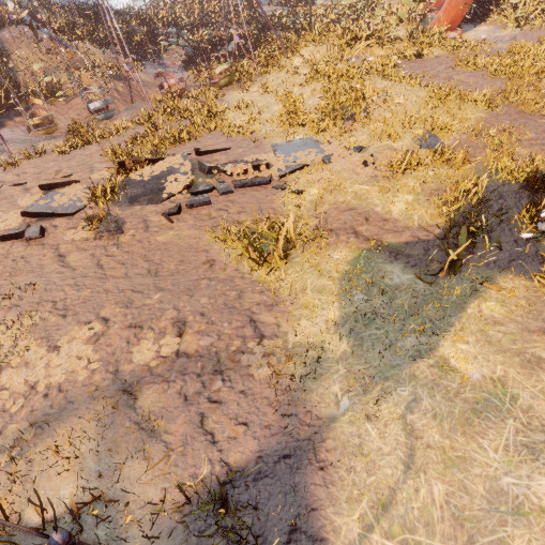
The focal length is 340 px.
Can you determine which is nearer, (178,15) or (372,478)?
(372,478)

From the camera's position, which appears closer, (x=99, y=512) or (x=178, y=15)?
(x=99, y=512)

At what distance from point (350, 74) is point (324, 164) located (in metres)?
6.66

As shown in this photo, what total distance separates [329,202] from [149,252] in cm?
431

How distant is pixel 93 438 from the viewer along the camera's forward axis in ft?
14.1

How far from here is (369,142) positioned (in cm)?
1035

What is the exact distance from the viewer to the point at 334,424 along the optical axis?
3934 mm

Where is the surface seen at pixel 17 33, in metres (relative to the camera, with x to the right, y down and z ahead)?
(-13.74, -12.83, 20.29)

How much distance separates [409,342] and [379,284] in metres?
1.27

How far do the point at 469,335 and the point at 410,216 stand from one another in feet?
10.4

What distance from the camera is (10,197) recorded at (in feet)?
37.3

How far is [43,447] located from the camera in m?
4.26

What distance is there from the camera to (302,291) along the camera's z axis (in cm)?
599

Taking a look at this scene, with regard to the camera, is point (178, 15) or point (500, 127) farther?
point (178, 15)

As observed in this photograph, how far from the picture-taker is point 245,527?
3.06 metres

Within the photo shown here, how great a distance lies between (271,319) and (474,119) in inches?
354

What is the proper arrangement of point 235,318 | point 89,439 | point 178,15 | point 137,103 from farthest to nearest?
1. point 178,15
2. point 137,103
3. point 235,318
4. point 89,439

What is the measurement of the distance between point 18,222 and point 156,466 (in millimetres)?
8967

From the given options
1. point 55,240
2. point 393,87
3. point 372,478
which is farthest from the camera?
point 393,87

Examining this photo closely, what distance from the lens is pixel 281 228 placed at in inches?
297

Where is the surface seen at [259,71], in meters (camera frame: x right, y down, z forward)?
(-0.62, -10.51, 18.87)

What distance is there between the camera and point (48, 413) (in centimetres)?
469

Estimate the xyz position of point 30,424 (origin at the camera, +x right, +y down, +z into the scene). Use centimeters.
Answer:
(-321, 204, 461)
